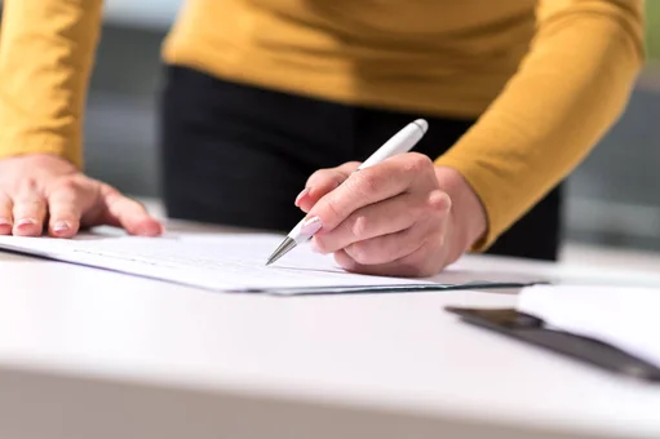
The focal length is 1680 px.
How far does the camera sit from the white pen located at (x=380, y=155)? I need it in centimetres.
roughly 95.7 cm
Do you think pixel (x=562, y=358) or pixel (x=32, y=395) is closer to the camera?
pixel (x=32, y=395)
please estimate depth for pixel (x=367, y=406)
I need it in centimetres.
roughly 59.9 cm
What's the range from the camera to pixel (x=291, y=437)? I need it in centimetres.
roughly 59.5 cm
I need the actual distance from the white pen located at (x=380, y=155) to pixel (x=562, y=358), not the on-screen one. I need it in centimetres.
roughly 28.6 cm
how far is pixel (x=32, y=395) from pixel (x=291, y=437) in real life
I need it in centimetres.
roughly 9.4 cm
